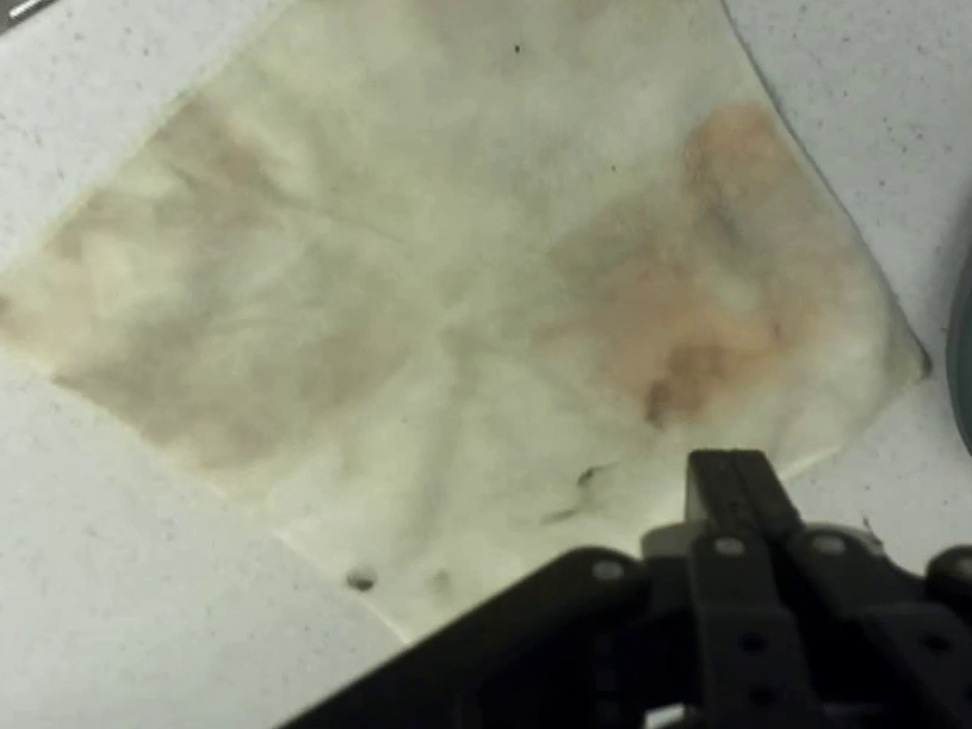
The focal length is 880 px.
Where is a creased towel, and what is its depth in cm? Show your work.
Position in the image: (465, 271)
Endpoints: (253, 516), (744, 55)
Span in the image = √((744 − 253)² + (516 − 55)²) = 673 px
Actual span ≈ 28.7 cm
Distance = focal length × actual span ÷ span in the image = 880 × 28.7 ÷ 673 = 37.5 cm
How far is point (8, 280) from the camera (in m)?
0.330
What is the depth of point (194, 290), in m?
0.339
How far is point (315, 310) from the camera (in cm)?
34.9
